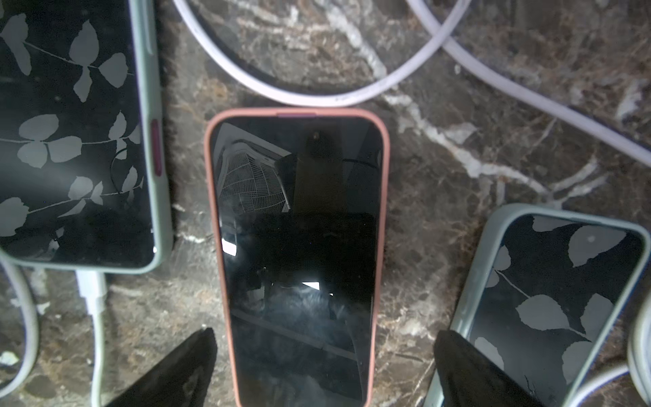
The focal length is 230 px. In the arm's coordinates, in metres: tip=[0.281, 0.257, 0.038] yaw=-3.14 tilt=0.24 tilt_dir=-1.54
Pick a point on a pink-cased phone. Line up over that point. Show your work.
Pink-cased phone: pixel (299, 229)
Going straight down, the gripper lands at: (323, 307)
Error right in the image ≈ -0.011 m
Error up in the image ≈ 0.039 m
Image right, in the arm's axes = (cos(yaw), sin(yaw)) = (cos(-3.14), sin(-3.14)) = (-1.000, -0.002)
Image up, in the arm's axes = (-sin(yaw), cos(yaw)) = (0.002, -1.000)
Move = error right × image right + error up × image up = -0.011 × (-1.000, -0.002) + 0.039 × (0.002, -1.000) = (0.011, -0.039) m
New position = tip + move = (0.281, 0.257) + (0.011, -0.039) = (0.292, 0.218) m
Distance to move = √(0.011² + (-0.039)²) = 0.041 m
Lined up before moving (within 0.02 m)? 0.041 ≥ 0.02, so no
